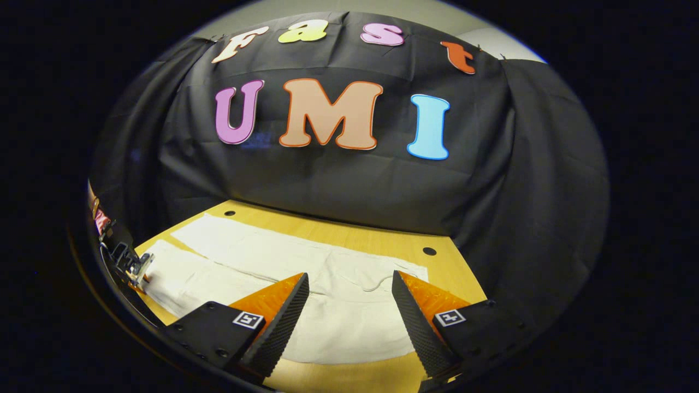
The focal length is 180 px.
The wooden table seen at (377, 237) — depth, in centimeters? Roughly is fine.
63 cm
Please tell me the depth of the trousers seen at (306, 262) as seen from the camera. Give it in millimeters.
438 mm
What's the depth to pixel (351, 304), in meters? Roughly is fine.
0.32 m
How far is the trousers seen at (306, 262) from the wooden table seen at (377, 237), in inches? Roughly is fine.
12 in
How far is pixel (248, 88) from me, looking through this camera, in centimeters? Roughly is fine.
47 cm
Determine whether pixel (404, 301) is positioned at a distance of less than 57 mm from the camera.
Nope
